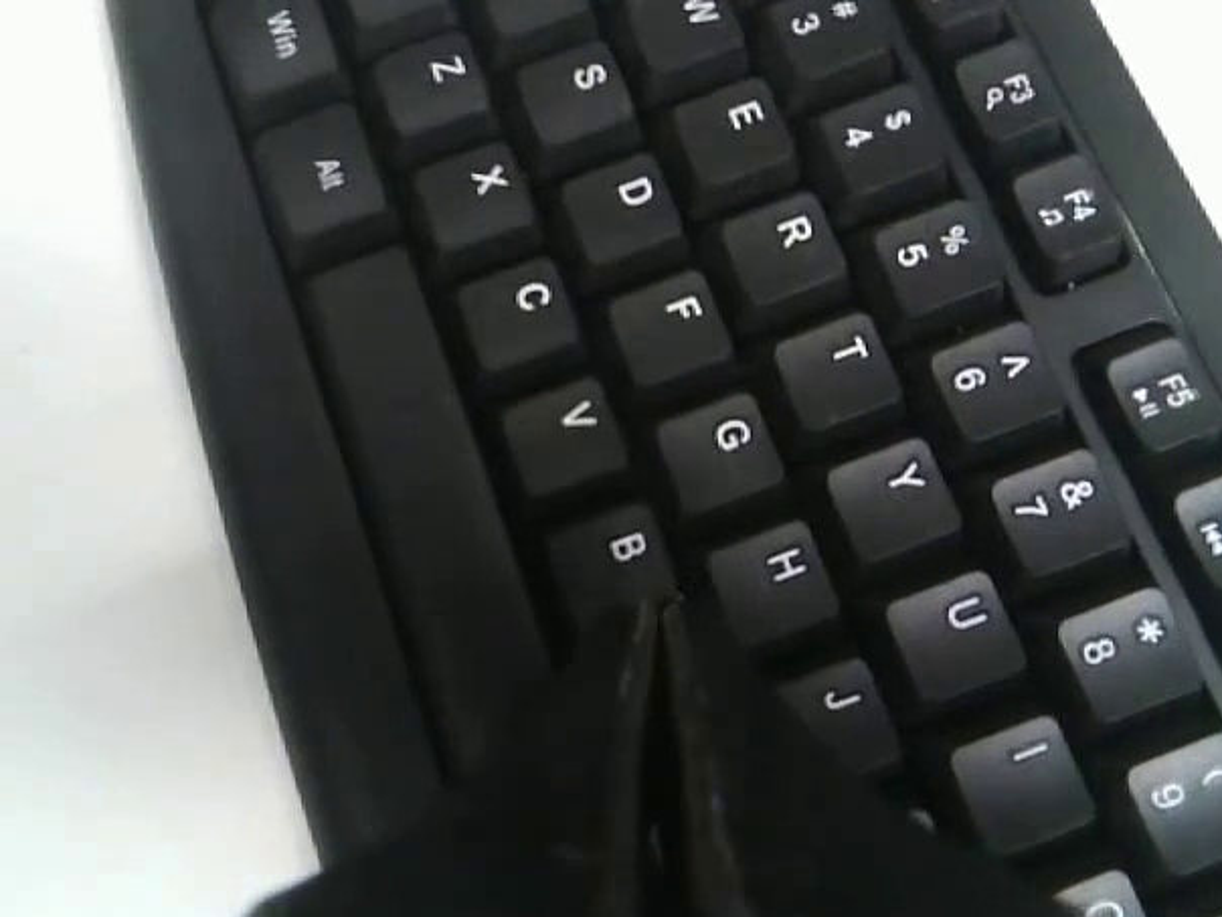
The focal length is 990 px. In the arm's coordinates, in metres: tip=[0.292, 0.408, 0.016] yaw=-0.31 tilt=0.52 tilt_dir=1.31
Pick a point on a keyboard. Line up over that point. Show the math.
Keyboard: pixel (830, 318)
Spot straight below the gripper: (658, 719)
Gap right in the image ~ 0.022 m
Gap up in the image ~ 0.052 m
Image right, in the arm's axes = (cos(yaw), sin(yaw)) = (cos(-0.31), sin(-0.31)) = (0.952, -0.305)
Image up, in the arm's axes = (-sin(yaw), cos(yaw)) = (0.305, 0.952)
Move = gap right * image right + gap up * image up = 0.022 * (0.952, -0.305) + 0.052 * (0.305, 0.952) = (0.037, 0.043) m
Goal = tip + move = (0.292, 0.408) + (0.037, 0.043) = (0.329, 0.451) m
Length of the move = sqrt(0.037**2 + 0.043**2) = 0.057 m
Lined up to begin with (within 0.02 m)? 0.057 >= 0.02, so no
